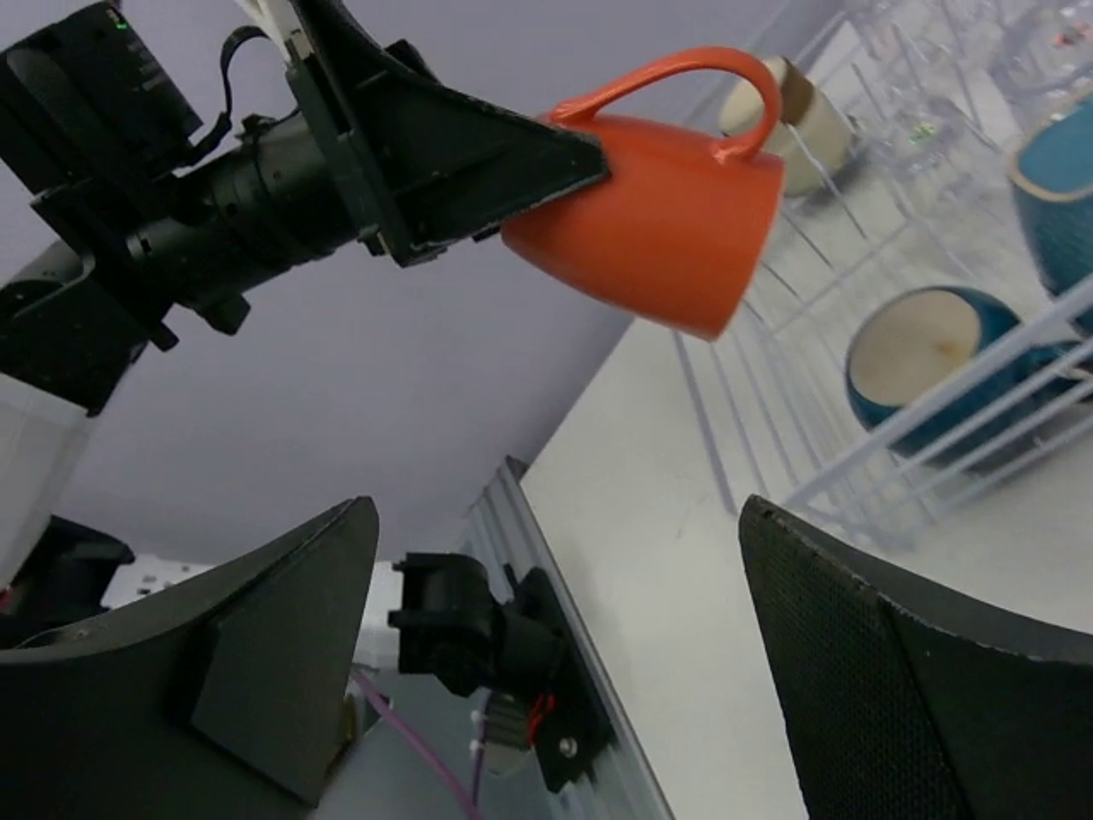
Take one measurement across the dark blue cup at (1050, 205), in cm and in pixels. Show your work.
Real size ≈ 6.9 cm
Endpoints: (1050, 118), (1050, 292)
Apparent size = 292 - 118 = 174 px
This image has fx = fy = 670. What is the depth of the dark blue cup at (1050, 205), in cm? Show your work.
Depth = focal length * real size / apparent size = 670 * 6.9 / 174 = 26.6 cm
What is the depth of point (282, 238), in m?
0.28
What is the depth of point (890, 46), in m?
0.56
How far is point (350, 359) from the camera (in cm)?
69.3
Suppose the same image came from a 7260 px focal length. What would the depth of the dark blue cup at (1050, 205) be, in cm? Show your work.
Depth = focal length * real size / apparent size = 7260 * 6.9 / 174 = 287.9 cm
